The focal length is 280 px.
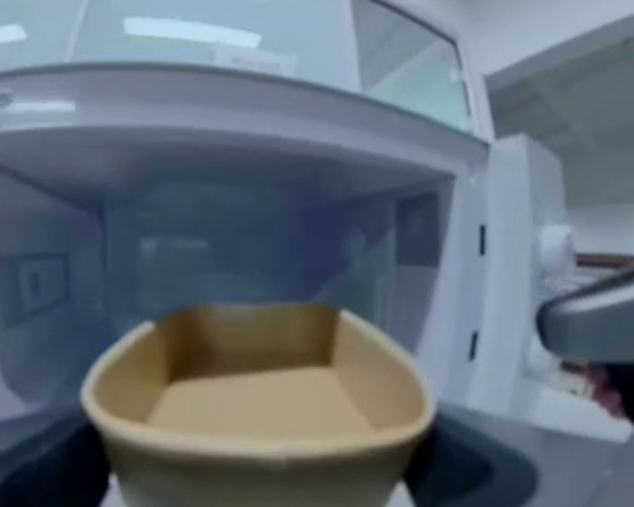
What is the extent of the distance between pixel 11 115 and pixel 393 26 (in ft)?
6.645

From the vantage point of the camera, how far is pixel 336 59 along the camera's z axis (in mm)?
1096

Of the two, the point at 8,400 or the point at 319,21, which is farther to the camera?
the point at 319,21

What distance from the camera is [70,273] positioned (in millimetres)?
220

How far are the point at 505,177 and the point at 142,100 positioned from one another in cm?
22.9

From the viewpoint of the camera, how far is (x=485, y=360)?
19.9cm

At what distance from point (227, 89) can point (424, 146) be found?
11.7 centimetres

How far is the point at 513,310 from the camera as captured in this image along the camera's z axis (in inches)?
7.32

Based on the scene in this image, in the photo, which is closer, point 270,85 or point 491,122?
point 270,85

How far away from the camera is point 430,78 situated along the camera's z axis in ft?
5.547

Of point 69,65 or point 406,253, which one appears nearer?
point 69,65

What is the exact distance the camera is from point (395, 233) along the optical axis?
23.5 centimetres

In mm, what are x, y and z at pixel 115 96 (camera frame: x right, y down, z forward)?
(-81, -69, 90)

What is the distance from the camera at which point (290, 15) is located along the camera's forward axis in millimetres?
994

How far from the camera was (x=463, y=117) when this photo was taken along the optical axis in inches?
62.39

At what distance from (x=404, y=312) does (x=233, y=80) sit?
19.9 cm

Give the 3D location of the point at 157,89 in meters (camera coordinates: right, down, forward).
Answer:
(-0.065, -0.072, 0.097)
